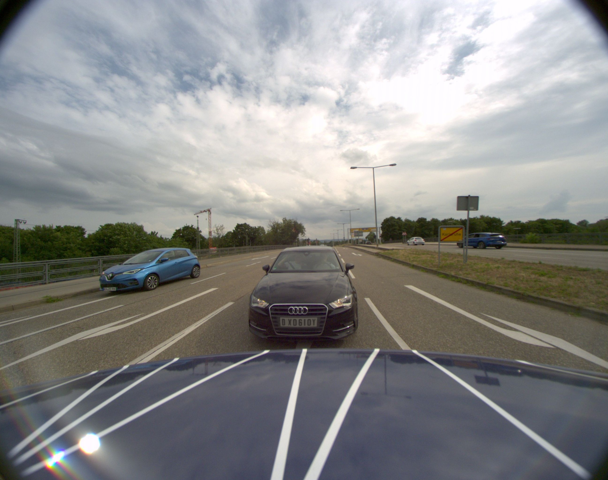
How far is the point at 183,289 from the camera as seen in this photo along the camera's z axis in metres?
8.50

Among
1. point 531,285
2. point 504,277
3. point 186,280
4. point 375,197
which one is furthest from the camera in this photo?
point 375,197

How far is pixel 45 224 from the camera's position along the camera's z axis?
59.0 metres

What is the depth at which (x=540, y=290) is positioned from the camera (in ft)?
17.5

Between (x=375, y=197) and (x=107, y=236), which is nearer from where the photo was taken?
(x=375, y=197)

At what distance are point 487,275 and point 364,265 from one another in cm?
634

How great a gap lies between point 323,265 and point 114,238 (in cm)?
8270

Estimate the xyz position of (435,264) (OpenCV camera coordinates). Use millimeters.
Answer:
(6306, 1072, 10375)

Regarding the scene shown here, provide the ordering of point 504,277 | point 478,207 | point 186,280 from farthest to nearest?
1. point 186,280
2. point 478,207
3. point 504,277

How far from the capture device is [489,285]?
6298 mm

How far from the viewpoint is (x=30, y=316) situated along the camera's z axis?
5929 millimetres

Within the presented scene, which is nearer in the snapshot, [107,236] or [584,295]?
[584,295]

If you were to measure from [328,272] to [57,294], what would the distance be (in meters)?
10.3

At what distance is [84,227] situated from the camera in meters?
79.9

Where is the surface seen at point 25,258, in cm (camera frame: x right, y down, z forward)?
(-6677, 395, 5093)

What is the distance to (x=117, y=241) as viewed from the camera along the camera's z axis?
69.7 meters

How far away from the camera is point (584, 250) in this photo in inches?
627

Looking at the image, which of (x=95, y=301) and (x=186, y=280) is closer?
(x=95, y=301)

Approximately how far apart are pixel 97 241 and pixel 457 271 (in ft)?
291

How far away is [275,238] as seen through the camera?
238ft

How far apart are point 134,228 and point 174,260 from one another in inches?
3075

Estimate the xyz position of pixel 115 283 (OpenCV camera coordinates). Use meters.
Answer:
(-6.43, 1.41, 7.23)

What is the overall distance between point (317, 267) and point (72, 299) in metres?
8.74
